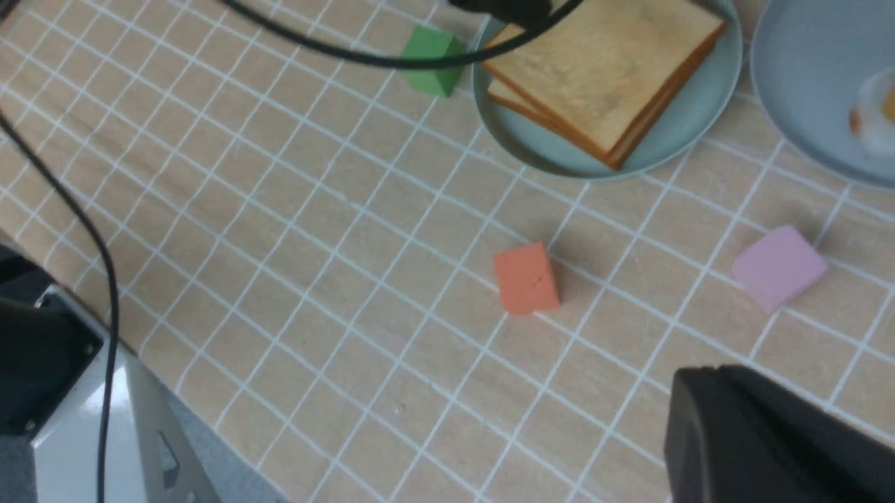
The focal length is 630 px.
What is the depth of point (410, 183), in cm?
48.8
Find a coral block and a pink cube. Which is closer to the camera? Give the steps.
Coral block: at (526, 283), depth ≈ 40.3 cm
Pink cube: at (778, 267), depth ≈ 36.5 cm
Comparison: 36.5 < 40.3
Closer: pink cube
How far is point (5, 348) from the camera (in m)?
0.456
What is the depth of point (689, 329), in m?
0.401
